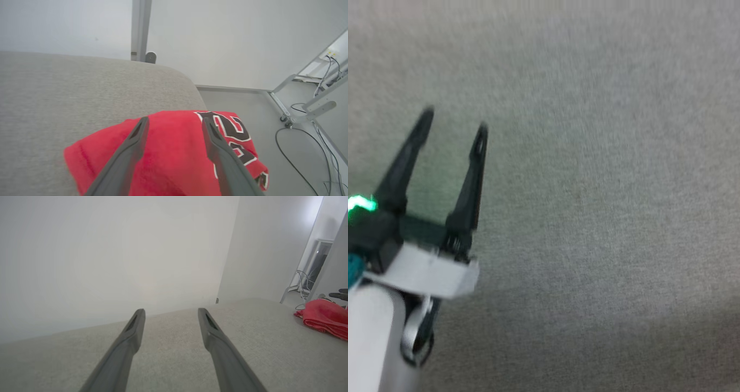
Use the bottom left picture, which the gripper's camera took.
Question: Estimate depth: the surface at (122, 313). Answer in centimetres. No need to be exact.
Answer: 45 cm

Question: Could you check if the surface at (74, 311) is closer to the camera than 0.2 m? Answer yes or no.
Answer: No

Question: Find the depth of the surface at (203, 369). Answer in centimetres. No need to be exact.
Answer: 20 cm

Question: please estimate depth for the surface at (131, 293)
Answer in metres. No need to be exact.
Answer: 0.45 m

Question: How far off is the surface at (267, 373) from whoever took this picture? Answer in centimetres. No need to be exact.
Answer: 20 cm

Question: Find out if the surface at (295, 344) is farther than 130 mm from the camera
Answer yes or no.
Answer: Yes

